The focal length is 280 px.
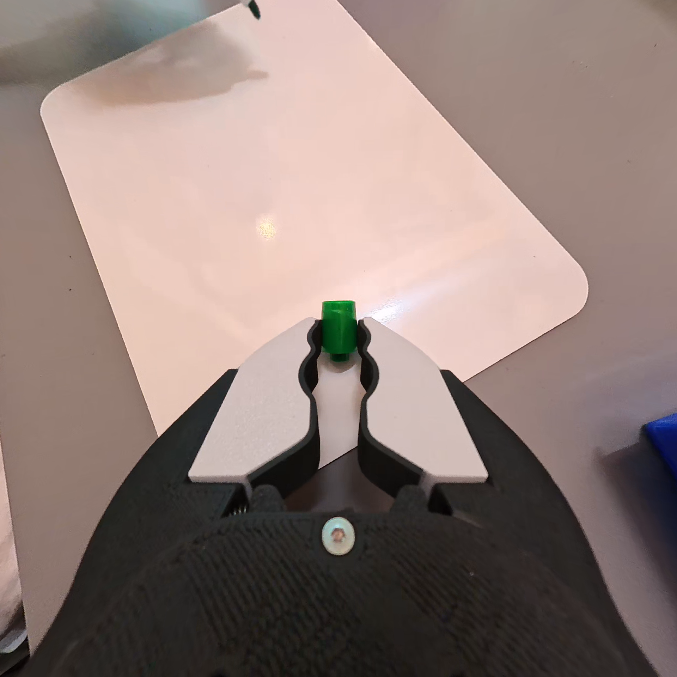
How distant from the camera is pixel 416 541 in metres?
0.05

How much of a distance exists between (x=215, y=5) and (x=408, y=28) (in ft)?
0.51

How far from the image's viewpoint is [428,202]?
16.7cm

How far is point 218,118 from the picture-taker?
0.635 feet

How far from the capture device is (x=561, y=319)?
144mm

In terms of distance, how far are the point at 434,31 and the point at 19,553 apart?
1.290 feet

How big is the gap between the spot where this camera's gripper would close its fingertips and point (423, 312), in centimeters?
4.5

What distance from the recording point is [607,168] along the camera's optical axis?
16.5cm

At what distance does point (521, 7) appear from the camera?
0.20m

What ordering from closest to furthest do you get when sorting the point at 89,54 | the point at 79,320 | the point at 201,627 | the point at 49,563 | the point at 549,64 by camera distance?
the point at 201,627 → the point at 49,563 → the point at 79,320 → the point at 549,64 → the point at 89,54

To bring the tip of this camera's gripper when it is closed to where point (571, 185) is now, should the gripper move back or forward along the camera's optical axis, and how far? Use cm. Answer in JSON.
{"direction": "forward", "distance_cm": 1.9}

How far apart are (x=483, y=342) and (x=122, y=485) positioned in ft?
0.49

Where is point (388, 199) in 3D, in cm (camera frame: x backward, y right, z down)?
(-16.9, 3.0, -8.2)

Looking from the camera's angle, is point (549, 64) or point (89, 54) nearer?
point (549, 64)

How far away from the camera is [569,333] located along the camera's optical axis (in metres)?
0.14

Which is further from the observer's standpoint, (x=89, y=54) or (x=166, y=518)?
(x=89, y=54)

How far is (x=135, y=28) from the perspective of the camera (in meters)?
0.22

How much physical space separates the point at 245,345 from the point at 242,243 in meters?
0.06

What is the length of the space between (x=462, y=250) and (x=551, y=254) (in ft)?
0.15

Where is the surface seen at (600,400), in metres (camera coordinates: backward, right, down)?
(-0.134, 0.123, 0.029)

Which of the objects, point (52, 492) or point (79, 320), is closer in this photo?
point (52, 492)

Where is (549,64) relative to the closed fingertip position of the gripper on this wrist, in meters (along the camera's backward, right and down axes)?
(-0.043, 0.139, -0.174)

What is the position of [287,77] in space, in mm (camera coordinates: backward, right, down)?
(-199, -35, -183)

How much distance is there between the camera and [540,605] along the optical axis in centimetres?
4.2

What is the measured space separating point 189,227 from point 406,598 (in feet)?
0.64

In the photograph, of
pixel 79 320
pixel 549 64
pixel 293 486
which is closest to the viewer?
pixel 293 486

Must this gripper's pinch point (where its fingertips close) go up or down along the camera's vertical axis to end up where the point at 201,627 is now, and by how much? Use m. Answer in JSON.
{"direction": "down", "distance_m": 0.048}
